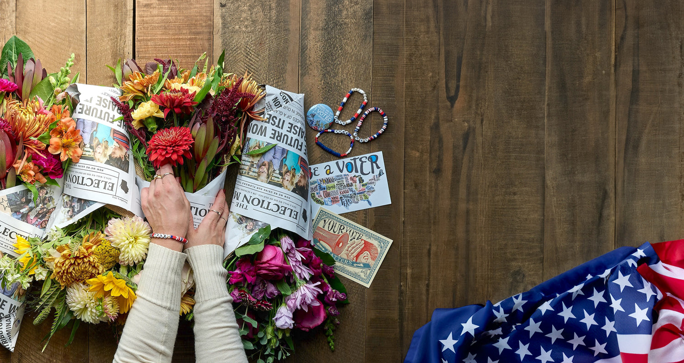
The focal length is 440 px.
[INFO] length of the your vote matters card: 16cm
[INFO] viewer distance to the flower bouquet at [87, 270]: 70cm
[INFO] the your vote matters card at [350, 246] → the flower bouquet at [87, 270] length: 45cm
